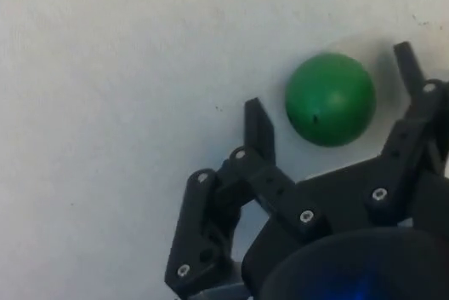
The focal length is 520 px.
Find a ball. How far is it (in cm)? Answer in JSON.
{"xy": [329, 99], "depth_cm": 22.8}
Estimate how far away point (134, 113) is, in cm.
28.0
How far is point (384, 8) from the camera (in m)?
0.246
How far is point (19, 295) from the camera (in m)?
0.361
